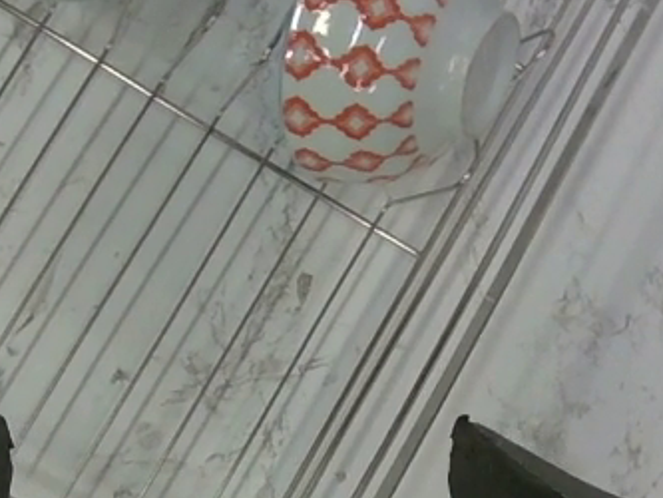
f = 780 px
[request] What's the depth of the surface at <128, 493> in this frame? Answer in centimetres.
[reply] 35.6 cm
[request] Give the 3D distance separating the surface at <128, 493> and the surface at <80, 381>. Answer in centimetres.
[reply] 5.9 cm
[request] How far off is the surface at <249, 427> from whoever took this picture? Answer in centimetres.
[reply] 37.3 cm
